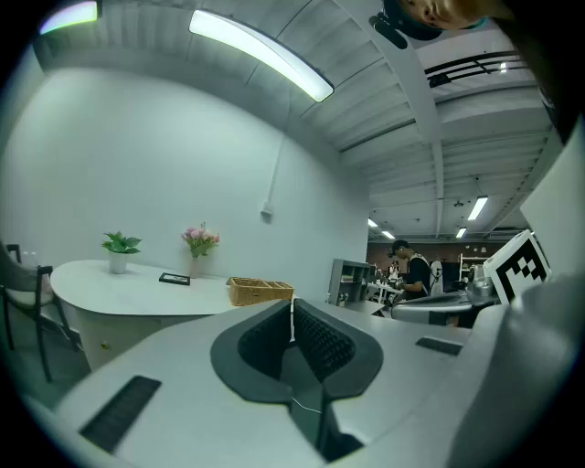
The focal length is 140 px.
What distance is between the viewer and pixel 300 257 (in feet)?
4.643

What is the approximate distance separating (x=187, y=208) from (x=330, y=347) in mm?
1080

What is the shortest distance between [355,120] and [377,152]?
0.545 meters

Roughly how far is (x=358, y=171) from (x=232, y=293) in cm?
280.2

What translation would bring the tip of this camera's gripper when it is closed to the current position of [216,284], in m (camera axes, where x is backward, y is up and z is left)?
(-0.635, -0.259, 0.466)

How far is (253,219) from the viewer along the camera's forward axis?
111.8 cm

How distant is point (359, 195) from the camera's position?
2.329 meters

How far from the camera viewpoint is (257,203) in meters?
1.140

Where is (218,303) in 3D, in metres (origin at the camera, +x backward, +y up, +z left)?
(-0.512, -0.303, 0.313)

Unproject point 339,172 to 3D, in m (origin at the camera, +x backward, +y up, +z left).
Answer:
(-1.946, 0.929, -0.722)

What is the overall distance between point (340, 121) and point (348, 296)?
2.425m

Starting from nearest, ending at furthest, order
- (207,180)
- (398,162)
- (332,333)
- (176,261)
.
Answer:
(332,333), (176,261), (207,180), (398,162)

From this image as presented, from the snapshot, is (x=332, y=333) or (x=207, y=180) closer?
(x=332, y=333)

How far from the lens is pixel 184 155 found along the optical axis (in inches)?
30.59

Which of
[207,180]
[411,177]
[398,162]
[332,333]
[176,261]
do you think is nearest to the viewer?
[332,333]

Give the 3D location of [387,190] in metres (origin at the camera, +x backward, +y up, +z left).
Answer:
(-2.809, 1.004, -2.236)

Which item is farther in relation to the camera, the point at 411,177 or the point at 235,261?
the point at 411,177

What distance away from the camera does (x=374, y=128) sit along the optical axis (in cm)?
146.0

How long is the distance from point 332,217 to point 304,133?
3.729ft

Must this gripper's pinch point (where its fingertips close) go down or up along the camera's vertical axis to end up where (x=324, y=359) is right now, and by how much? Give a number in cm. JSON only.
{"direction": "down", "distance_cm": 2.4}

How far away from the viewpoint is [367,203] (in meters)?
2.548

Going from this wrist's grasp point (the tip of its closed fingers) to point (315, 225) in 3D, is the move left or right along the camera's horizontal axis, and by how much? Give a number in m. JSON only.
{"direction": "right", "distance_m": 0.264}

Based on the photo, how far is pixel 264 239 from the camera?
1176 mm

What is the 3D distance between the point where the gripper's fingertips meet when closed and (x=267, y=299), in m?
0.603

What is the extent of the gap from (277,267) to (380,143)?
215.8 centimetres

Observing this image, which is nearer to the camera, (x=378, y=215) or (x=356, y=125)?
(x=356, y=125)

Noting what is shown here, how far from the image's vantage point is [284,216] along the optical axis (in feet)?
4.309
